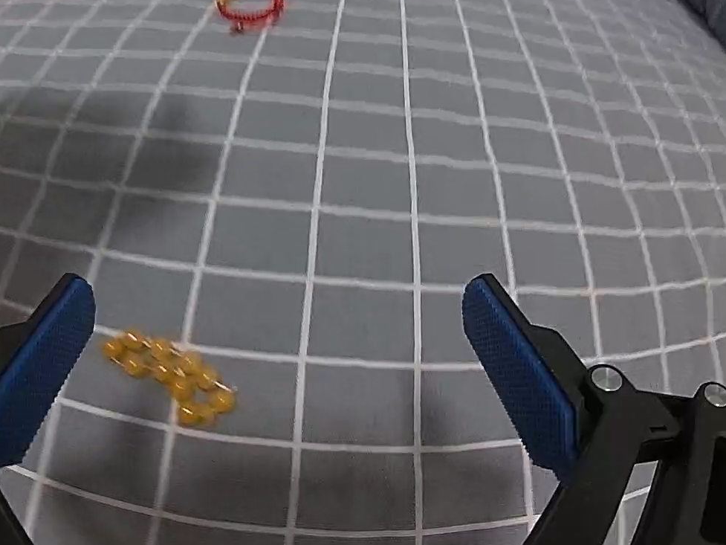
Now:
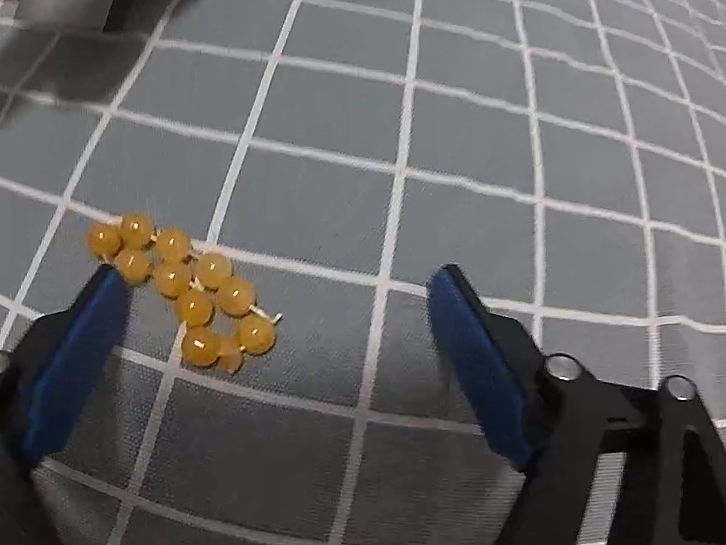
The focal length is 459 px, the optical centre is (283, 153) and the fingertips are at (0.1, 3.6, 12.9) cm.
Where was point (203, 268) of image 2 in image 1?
[182, 361]
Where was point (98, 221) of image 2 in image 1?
[106, 335]
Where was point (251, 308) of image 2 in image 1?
[217, 384]
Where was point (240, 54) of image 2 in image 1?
[190, 197]
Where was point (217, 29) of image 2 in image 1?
[165, 175]
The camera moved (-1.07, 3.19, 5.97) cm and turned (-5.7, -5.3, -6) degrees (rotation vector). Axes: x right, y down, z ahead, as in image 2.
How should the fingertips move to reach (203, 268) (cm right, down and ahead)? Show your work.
Match in image 1: (182, 361)
Lens distortion: too large to triangulate
Depth by eye ≈ 12.0 cm
Right of the camera = (x - centre x) * depth / focal length = (203 - 283) * 12.0 / 459 = -2.1 cm
Down from the camera = (y - centre y) * depth / focal length = (268 - 153) * 12.0 / 459 = 3.0 cm
From the fingertips = (right, down, depth) - fingertips = (-2.1, 3.0, 12.0) - (0.1, 3.6, 12.9) = (-2.2, -0.6, -0.9) cm
Between the fingers? maybe
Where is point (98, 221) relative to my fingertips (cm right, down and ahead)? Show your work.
Match in image 1: (106, 335)
Lens distortion: too large to triangulate
Depth by eye ≈ 12.9 cm
Right of the camera ≈ -5.6 cm
Down from the camera ≈ 2.0 cm
From the fingertips = (right, down, depth) - fingertips = (-5.6, 2.0, 12.9) - (0.1, 3.6, 12.9) = (-5.7, -1.6, 0.0) cm
Between the fingers? no
